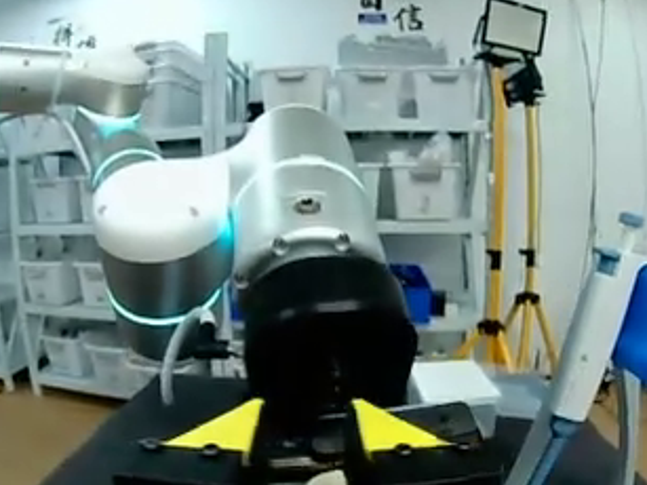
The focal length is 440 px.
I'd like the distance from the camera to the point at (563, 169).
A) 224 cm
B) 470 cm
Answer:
A
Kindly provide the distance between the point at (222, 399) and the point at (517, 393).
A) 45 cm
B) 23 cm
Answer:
A
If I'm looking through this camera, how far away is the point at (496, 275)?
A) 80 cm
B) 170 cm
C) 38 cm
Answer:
B
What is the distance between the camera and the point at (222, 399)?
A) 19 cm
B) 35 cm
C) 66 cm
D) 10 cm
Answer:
C
